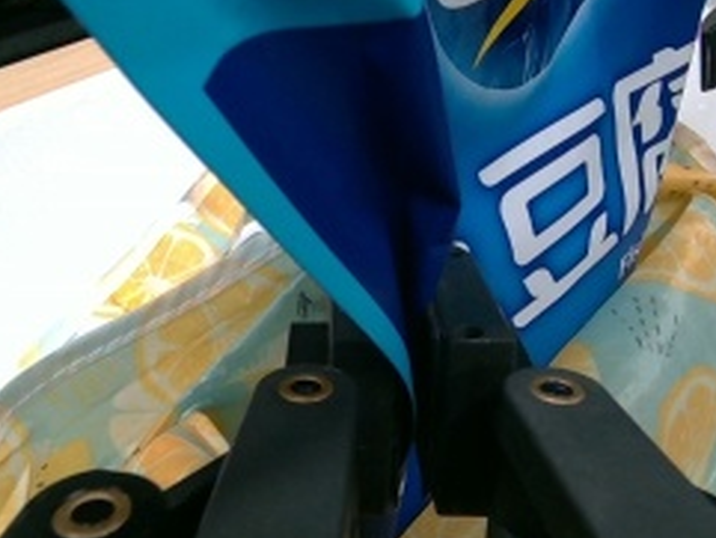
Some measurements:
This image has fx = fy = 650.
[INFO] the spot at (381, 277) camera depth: 82 mm
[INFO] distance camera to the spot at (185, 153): 382 mm
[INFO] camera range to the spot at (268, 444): 65 mm
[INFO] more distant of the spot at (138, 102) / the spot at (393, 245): The spot at (138, 102)
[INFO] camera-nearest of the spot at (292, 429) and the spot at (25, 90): The spot at (292, 429)
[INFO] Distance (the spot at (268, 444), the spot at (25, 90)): 470 mm
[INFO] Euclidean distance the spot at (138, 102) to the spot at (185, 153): 68 mm
